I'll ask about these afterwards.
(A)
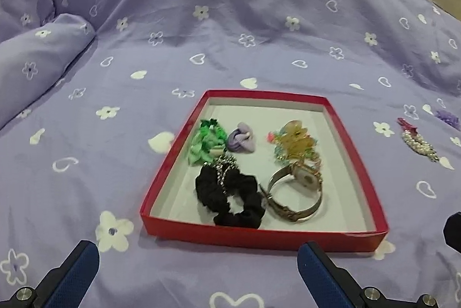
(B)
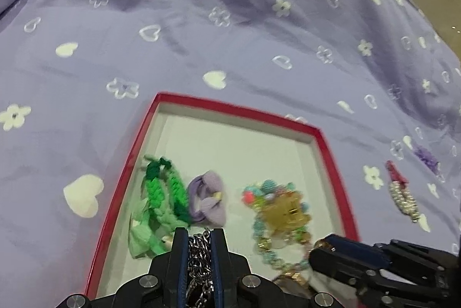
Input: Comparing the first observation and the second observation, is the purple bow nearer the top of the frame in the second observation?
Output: no
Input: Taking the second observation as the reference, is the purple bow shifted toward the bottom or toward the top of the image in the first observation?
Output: toward the top
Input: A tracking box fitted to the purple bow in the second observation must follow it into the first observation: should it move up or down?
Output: up
